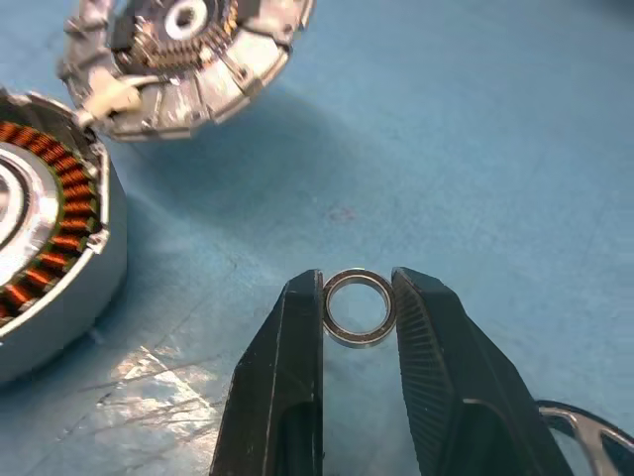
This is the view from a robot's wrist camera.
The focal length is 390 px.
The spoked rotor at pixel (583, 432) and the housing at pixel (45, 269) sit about 17 centimeters from each other.
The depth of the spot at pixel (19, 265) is 11 centimeters.
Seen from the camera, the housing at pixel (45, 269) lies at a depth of 11 centimeters.
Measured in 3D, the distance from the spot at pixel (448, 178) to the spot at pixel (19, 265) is 17 centimeters.
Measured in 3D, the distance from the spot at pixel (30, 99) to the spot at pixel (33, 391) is 10 centimeters.
